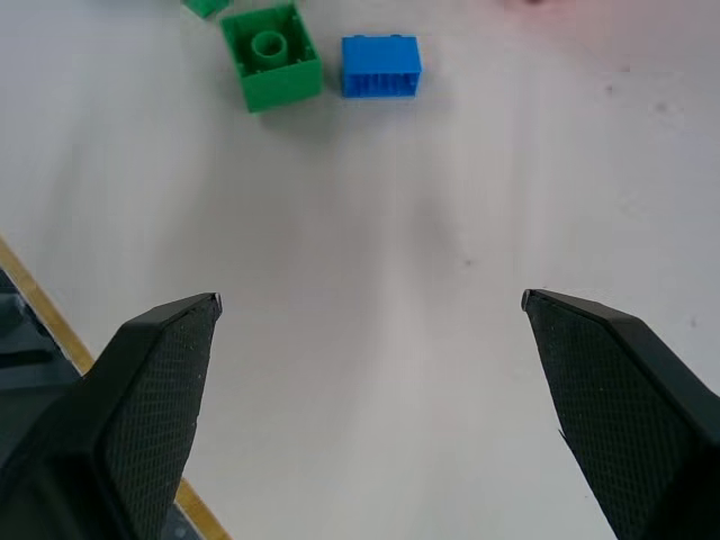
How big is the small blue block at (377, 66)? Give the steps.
Actual size: about 3.3 cm
Edges: (344, 67), (421, 65)
Apparent size = sqrt((421 - 344)^2 + (67 - 65)^2) = 77 px
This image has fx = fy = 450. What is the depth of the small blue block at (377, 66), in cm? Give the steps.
Distance = focal length * actual size / apparent size = 450 * 3.3 / 77 = 19.3 cm
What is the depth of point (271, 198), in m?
0.19
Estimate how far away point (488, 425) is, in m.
0.16
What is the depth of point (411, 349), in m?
0.17
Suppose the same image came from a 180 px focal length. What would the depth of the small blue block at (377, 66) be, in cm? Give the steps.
Distance = focal length * actual size / apparent size = 180 * 3.3 / 77 = 7.7 cm
